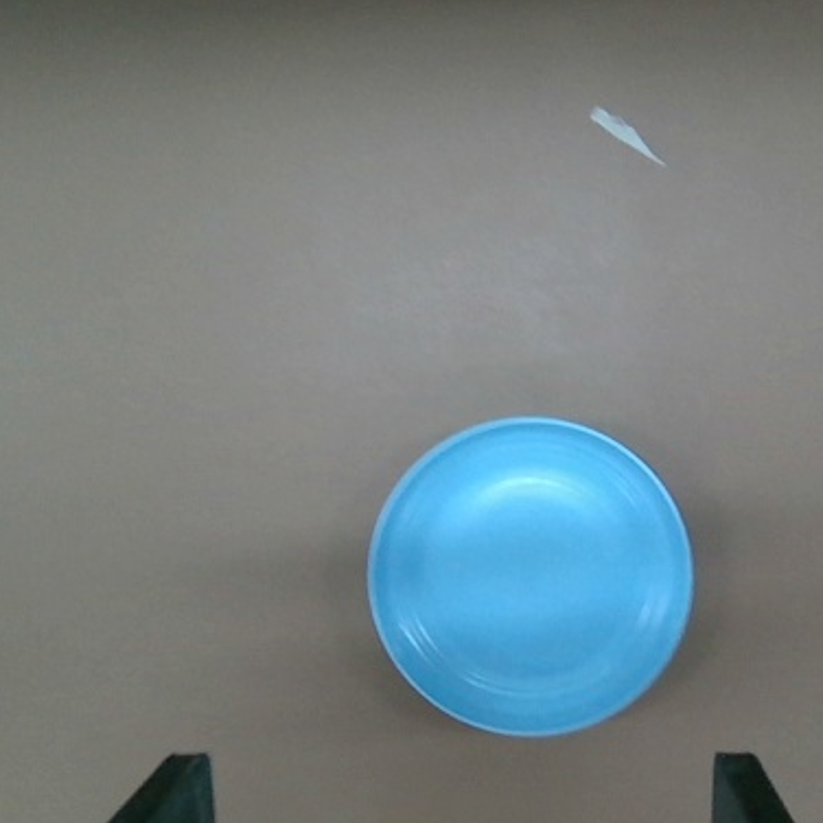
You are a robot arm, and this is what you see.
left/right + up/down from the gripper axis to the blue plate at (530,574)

Right by 1.7 cm / down by 4.8 cm

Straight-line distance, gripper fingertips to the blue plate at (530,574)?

Approximately 37.4 cm

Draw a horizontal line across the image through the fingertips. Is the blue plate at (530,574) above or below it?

Above

